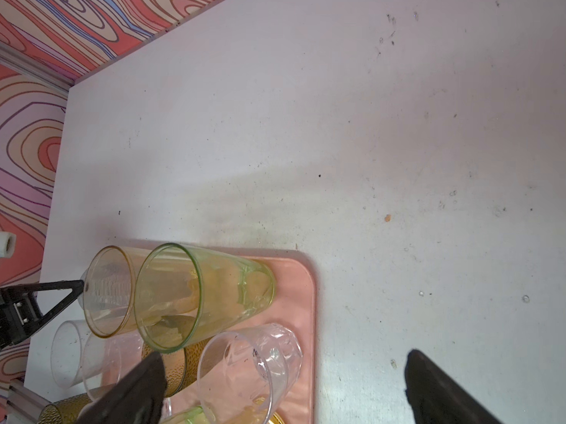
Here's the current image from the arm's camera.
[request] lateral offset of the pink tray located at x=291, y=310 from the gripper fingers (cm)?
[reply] Relative to the jaws, the side-to-side position of the pink tray located at x=291, y=310 is 1.6 cm to the right.
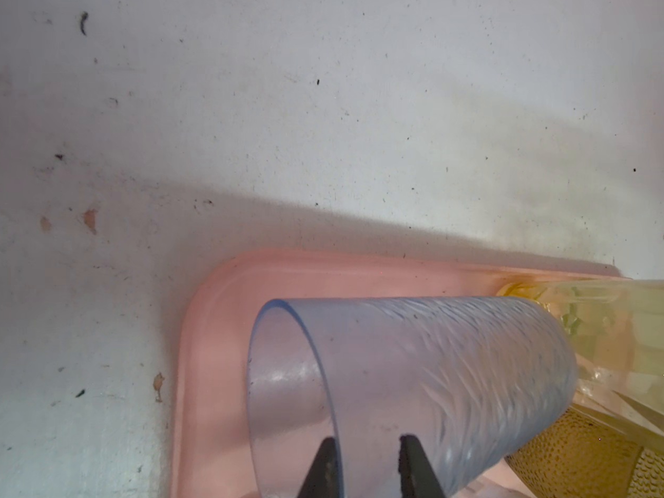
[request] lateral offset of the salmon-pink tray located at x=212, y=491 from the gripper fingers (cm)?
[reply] Relative to the jaws, the side-to-side position of the salmon-pink tray located at x=212, y=491 is 6.4 cm to the left.
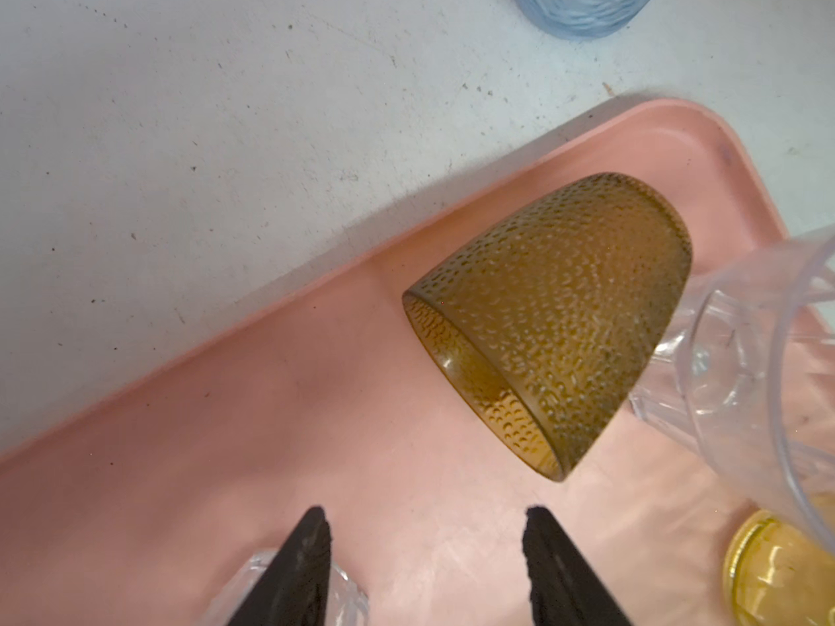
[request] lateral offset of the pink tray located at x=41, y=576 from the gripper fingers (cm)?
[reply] Relative to the jaws, the side-to-side position of the pink tray located at x=41, y=576 is 14.9 cm to the left.
